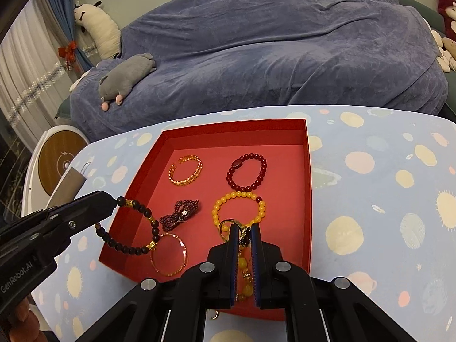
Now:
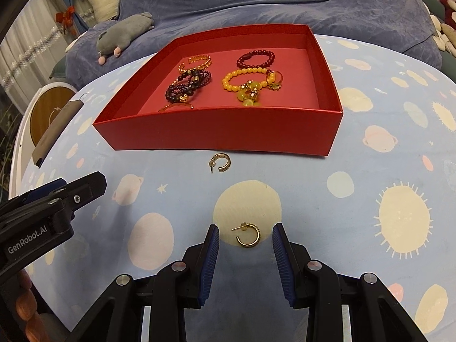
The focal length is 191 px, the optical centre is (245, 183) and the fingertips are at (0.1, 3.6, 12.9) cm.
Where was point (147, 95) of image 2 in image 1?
[140, 216]
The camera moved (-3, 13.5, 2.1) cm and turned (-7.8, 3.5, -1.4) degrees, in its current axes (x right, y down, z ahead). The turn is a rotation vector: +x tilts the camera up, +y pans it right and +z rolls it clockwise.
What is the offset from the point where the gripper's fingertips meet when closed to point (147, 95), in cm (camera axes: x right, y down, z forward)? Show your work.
In image 1: (140, 216)
Lens distortion: too large to triangulate
Depth by eye ≈ 23.8 cm
Right of the camera ≈ -14.9 cm
Down from the camera ≈ -13.2 cm
From the fingertips = (right, down, depth) - fingertips = (-14.9, -13.2, 23.8) - (0.1, 3.6, 12.9) = (-15.0, -16.8, 10.9) cm
Between the fingers? no
